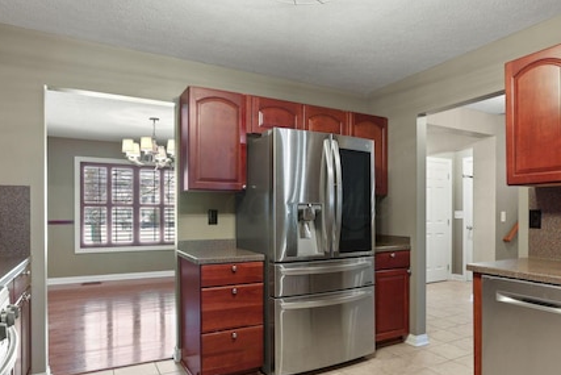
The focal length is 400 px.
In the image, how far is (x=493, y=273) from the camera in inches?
79.4

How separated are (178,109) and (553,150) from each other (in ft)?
8.64

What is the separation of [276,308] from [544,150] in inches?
75.6

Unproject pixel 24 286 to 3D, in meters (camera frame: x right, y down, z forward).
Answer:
(-1.52, 0.59, 2.47)

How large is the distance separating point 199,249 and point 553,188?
2533 mm

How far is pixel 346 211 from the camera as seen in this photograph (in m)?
3.07

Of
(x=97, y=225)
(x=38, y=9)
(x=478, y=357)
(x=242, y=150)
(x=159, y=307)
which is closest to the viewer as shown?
(x=478, y=357)

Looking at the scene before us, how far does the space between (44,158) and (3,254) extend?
69 cm

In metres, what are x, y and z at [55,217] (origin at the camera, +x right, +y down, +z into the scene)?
(-3.57, 0.50, 6.65)

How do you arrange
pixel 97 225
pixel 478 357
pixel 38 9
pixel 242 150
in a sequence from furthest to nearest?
pixel 97 225
pixel 242 150
pixel 38 9
pixel 478 357

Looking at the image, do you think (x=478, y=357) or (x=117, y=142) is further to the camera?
(x=117, y=142)

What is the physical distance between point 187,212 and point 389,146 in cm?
198

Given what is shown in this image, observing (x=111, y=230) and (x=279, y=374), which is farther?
(x=111, y=230)

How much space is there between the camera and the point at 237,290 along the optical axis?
9.00 ft

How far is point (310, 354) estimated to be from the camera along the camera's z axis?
2804 mm

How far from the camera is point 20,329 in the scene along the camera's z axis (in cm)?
226

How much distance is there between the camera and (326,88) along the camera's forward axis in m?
3.97

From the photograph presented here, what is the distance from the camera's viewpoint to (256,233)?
300cm

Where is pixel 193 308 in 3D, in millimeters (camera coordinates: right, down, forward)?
(-597, 847, 2795)

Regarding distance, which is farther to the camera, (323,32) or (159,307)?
(159,307)

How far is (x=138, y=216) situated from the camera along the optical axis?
23.9ft

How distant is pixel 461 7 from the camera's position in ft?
7.74

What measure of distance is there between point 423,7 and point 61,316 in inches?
187
